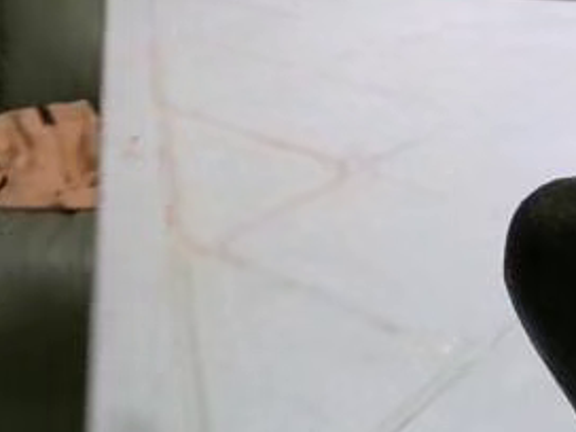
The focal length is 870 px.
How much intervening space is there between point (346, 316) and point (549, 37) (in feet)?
1.880

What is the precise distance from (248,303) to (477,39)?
52.6 centimetres

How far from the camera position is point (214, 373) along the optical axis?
0.968 feet

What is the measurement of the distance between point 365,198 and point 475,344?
0.373 ft

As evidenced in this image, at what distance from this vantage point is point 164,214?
0.385 m

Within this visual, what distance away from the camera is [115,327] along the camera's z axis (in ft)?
1.016

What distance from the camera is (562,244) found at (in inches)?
3.77

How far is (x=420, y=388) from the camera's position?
0.302 metres

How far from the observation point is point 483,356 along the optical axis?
32.2 centimetres

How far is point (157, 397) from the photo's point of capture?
280mm

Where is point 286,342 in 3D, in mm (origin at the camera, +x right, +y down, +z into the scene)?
(-1, 44, 316)

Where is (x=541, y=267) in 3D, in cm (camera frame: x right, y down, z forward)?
(2.8, 0.5, 10.0)

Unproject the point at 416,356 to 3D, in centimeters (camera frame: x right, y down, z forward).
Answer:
(4.5, 4.9, 31.7)

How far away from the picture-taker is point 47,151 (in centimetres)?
99.8

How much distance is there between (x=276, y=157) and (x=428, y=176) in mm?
79

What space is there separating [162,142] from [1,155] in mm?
571

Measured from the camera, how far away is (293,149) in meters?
0.466

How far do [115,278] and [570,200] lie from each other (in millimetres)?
259
